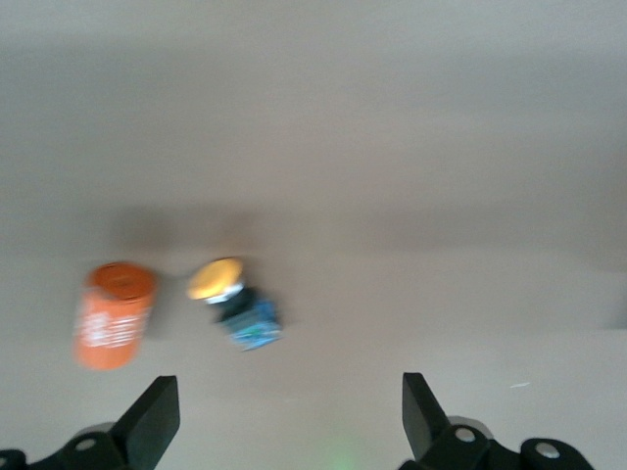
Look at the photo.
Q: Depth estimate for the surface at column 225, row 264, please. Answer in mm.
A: 300 millimeters
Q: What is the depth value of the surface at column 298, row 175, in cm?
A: 27.5 centimeters
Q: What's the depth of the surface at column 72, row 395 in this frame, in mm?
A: 382 millimeters
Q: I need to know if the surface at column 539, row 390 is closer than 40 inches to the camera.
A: yes
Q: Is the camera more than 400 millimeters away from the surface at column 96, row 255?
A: no
